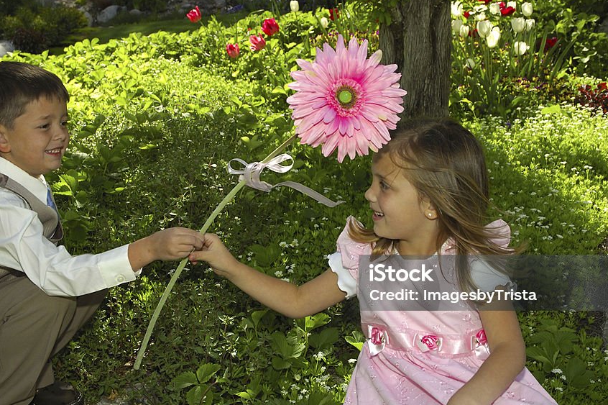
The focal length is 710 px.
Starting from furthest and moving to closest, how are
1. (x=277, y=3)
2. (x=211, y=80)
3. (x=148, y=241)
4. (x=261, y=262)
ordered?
(x=277, y=3), (x=211, y=80), (x=261, y=262), (x=148, y=241)

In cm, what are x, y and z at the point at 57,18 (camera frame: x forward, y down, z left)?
(1217, -320, 429)

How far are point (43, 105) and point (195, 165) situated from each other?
173 cm

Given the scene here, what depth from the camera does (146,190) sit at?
161 inches

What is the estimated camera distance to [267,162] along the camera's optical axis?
2212 millimetres

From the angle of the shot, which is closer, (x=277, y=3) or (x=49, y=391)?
(x=49, y=391)

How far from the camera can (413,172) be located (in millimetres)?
2114

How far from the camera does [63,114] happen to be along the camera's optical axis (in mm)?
2665

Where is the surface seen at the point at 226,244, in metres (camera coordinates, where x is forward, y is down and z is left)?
(3.71, 0.22, 0.41)

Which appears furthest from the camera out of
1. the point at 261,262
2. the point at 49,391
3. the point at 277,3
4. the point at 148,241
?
the point at 277,3

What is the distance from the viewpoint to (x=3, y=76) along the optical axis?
8.42ft

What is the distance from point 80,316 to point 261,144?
208cm

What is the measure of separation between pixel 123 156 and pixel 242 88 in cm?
194

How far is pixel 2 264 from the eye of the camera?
7.93ft

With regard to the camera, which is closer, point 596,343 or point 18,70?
point 18,70

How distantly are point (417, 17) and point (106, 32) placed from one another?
29.9 feet

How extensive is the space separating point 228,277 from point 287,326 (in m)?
0.89

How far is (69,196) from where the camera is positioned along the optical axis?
4023mm

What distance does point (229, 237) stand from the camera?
3.77 metres

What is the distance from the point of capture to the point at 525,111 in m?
5.66

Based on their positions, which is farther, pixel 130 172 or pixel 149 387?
pixel 130 172

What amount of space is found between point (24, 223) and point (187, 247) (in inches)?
22.8

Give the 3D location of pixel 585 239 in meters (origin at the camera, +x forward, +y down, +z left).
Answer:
(3.83, 0.20, -1.51)
